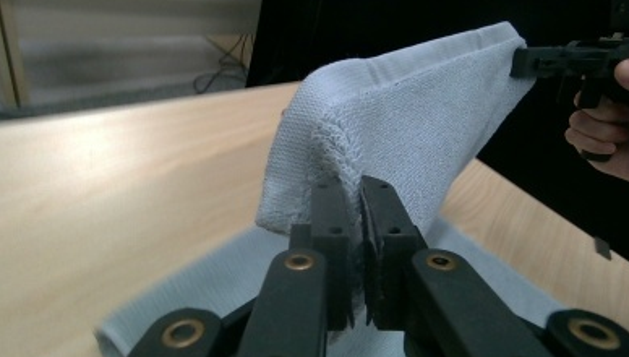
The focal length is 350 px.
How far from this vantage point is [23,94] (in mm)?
1237

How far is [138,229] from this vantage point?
280mm

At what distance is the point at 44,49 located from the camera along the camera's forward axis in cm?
154.7

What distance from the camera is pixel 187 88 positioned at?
1.74 meters

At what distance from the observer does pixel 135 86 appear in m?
1.60

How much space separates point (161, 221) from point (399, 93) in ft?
0.72

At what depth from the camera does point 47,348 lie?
20.0 cm

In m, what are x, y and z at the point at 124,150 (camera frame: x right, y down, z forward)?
(-0.185, -0.027, 0.341)

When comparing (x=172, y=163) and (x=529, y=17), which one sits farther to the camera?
(x=529, y=17)

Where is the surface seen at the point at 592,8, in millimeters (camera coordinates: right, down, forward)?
(660, -402, 832)

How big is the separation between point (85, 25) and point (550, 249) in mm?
1527

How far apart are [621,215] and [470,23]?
66.1 cm

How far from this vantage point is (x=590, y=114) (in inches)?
12.64

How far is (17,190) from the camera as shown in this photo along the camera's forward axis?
0.887ft

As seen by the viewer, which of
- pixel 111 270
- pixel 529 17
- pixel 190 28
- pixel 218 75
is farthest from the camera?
pixel 218 75

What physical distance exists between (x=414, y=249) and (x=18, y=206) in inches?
11.95

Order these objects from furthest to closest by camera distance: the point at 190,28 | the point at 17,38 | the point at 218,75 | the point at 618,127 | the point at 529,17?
the point at 218,75 → the point at 190,28 → the point at 17,38 → the point at 529,17 → the point at 618,127

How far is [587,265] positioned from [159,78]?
70.30 inches

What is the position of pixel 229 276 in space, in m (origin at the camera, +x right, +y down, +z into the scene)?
(-0.067, 0.077, 0.275)

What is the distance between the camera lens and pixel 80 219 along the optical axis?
26.9 centimetres

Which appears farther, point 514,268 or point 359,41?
point 359,41

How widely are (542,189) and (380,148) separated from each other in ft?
3.46

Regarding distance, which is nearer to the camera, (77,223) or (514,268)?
(77,223)
